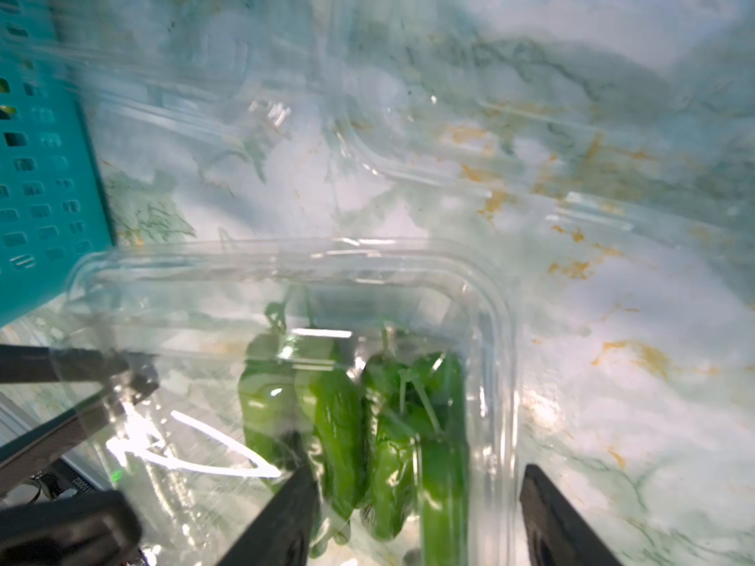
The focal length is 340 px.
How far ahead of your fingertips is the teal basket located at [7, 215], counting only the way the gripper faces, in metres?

Estimated 0.097 m.

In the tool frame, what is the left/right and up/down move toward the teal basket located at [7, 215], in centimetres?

The alignment correction needed for the teal basket located at [7, 215] in the end effector's frame is 19.6 cm left and 4.7 cm up.

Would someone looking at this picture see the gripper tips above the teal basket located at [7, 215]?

No.

